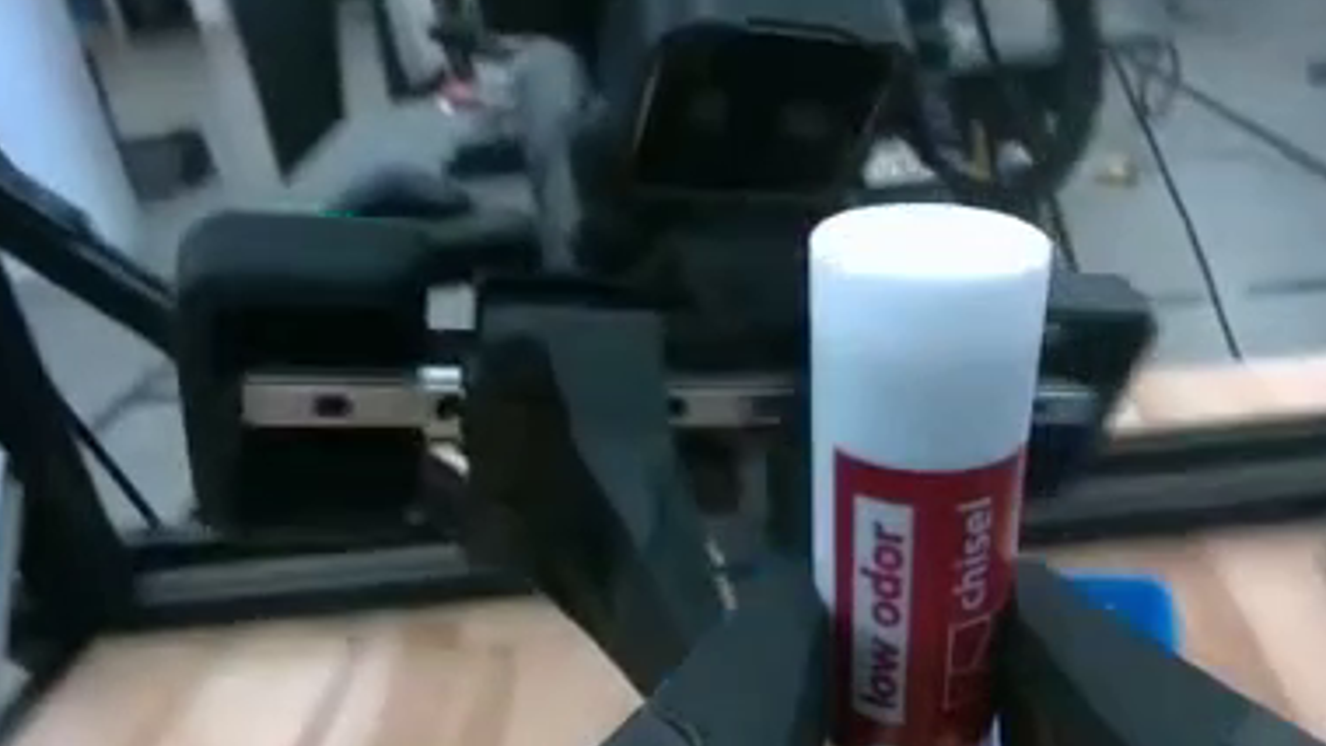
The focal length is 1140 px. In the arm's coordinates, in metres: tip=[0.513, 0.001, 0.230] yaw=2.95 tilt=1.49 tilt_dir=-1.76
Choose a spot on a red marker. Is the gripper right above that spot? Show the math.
Red marker: at (921, 642)
Spot straight below the gripper: (908, 598)
Offset right in the picture: about 0.000 m
Offset up in the picture: about -0.014 m
Picture right, in the arm's axes = (cos(yaw), sin(yaw)) = (cos(2.95), sin(2.95)) = (-0.982, 0.190)
Picture up, in the arm's axes = (-sin(yaw), cos(yaw)) = (-0.190, -0.982)
Move = offset right * picture right + offset up * picture up = 0.000 * (-0.982, 0.190) + (-0.014) * (-0.190, -0.982) = (0.003, 0.014) m
Target = tip + move = (0.513, 0.001) + (0.003, 0.014) = (0.516, 0.015) m
Distance to move = sqrt(0.003^2 + 0.014^2) = 0.014 m
Lined up (within 0.02 m)? 0.014 < 0.02, so yes
